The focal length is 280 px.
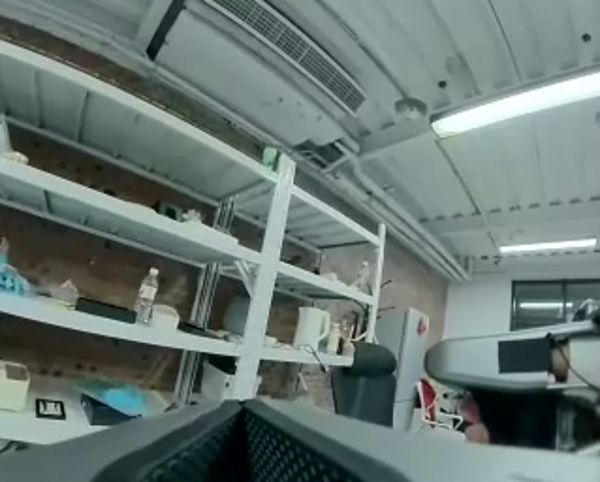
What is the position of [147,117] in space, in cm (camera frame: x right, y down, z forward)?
(-55.3, -47.9, 92.2)

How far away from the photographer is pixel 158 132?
1.090m

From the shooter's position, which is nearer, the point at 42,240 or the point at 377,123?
the point at 42,240

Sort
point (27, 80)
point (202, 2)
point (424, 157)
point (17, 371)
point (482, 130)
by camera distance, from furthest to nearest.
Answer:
point (424, 157), point (482, 130), point (202, 2), point (27, 80), point (17, 371)

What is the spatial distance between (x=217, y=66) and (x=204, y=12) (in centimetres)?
32.7

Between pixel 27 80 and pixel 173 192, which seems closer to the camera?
pixel 27 80

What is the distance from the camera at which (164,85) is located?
158.1 centimetres

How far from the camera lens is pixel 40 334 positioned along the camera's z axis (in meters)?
0.975

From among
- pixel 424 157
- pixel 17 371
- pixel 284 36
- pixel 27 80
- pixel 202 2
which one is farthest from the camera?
pixel 424 157

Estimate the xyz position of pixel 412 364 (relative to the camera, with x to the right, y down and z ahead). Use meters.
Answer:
(1.038, 1.073, 2.427)

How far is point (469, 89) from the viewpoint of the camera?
1791 mm

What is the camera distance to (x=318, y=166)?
2371mm

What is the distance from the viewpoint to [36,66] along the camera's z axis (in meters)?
0.626

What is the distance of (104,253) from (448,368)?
1.562 meters

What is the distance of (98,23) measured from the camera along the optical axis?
128.5cm

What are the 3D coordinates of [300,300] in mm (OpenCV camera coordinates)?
(8, 468, 2242)

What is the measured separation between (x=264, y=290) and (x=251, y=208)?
0.705 m

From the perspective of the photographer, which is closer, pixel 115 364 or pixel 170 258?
pixel 115 364

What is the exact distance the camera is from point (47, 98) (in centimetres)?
82.9

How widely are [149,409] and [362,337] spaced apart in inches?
60.38

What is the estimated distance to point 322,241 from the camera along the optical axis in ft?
7.072

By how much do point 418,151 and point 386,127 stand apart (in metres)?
0.430

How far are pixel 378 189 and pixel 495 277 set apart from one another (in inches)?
134.14
